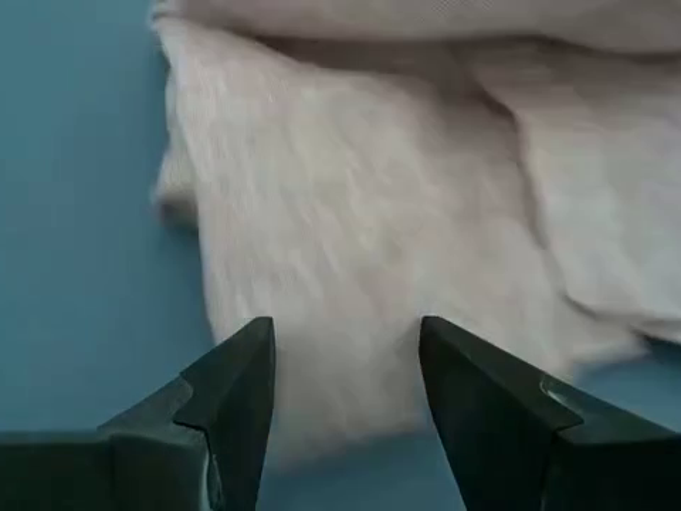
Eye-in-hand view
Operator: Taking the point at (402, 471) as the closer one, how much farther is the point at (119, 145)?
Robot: 49 mm more distance.
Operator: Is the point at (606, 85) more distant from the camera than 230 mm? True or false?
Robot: false
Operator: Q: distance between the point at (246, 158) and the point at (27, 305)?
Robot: ~82 mm
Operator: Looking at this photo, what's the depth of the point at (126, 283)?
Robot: I'd say 143 mm.
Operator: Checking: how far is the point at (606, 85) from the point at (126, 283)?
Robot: Straight line: 163 mm.
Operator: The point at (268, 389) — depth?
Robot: The point at (268, 389) sits about 94 mm away.
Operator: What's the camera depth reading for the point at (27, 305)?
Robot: Roughly 132 mm.
